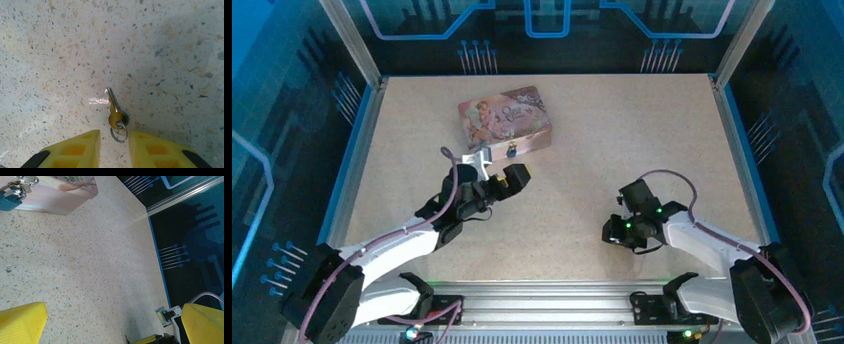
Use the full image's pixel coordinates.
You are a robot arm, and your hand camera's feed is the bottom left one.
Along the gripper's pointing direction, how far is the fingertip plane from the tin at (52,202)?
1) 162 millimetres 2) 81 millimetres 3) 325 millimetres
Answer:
1
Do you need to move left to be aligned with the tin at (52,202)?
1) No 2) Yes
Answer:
2
